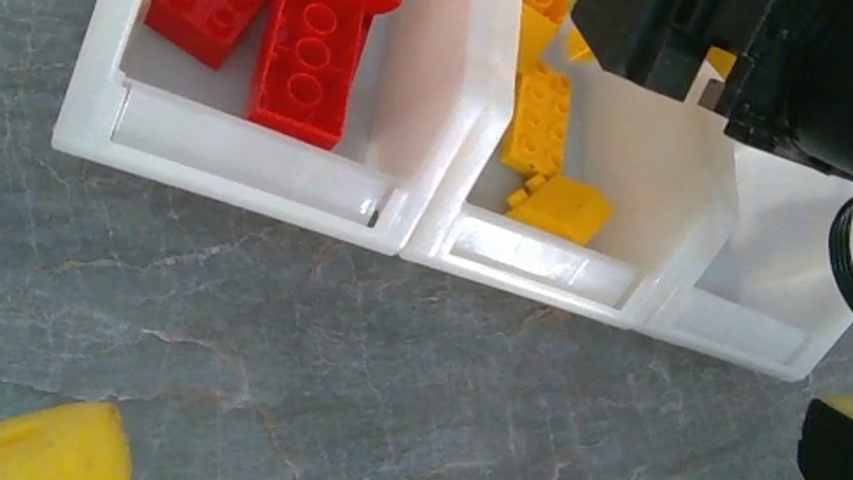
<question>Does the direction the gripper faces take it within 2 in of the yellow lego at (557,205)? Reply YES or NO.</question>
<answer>NO.</answer>
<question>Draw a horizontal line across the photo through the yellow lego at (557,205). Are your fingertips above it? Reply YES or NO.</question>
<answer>NO.</answer>
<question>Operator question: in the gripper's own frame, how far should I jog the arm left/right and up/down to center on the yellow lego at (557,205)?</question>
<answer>Right 1.7 in, then down 2.9 in.</answer>
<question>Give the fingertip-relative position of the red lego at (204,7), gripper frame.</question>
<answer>Left 3.8 in, then up 0.7 in, then forward 7.4 in.</answer>
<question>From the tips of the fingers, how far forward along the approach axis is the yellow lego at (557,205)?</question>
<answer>8.2 in.</answer>
